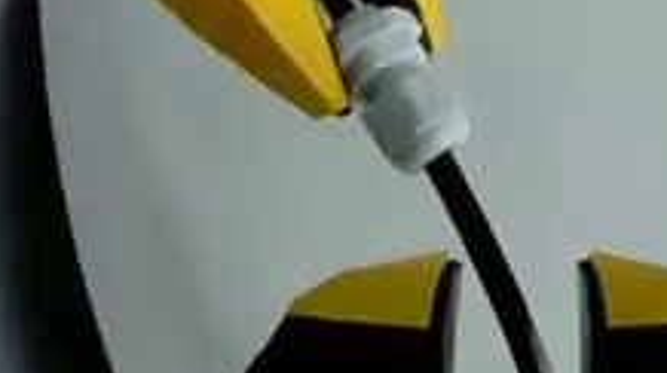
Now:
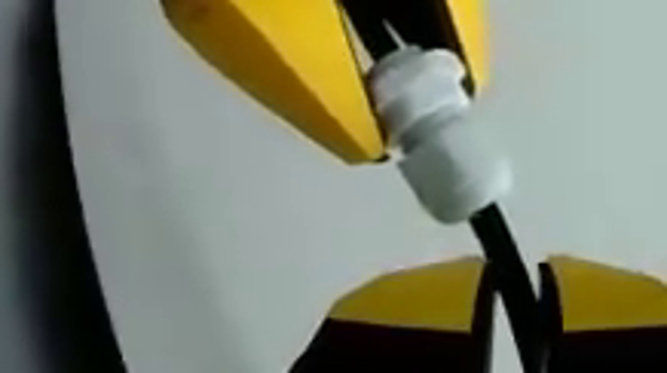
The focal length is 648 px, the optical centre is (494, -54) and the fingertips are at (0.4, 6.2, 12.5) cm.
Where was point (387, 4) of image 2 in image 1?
out of view
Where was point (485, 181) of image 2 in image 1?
[441, 127]
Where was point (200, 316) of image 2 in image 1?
[180, 303]
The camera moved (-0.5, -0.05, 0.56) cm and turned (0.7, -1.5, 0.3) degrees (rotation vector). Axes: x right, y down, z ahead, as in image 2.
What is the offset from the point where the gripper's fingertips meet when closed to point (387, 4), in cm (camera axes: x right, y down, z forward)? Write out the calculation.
Match in image 1: out of view, so can't triangulate
Depth ≈ 13.1 cm
Right of the camera = (x - centre x) · depth / focal length = (387 - 494) · 13.1 / 648 = -2.2 cm
Down from the camera = (y - centre y) · depth / focal length = (4 - (-54)) · 13.1 / 648 = 1.2 cm
Offset = (right, down, depth) - fingertips = (-2.2, 1.2, 13.1) - (0.4, 6.2, 12.5) = (-2.6, -5.0, 0.6) cm
If I closed now, would that point be between the fingertips? no
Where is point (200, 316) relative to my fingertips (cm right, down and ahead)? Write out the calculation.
Match in image 1: (180, 303)
Lens distortion: too large to triangulate
Depth ≈ 20.5 cm
Right of the camera ≈ -11.6 cm
Down from the camera ≈ 14.6 cm
Offset = (right, down, depth) - fingertips = (-11.6, 14.6, 20.5) - (0.4, 6.2, 12.5) = (-12.0, 8.4, 8.0) cm
If I closed now, would that point be between the fingertips? no
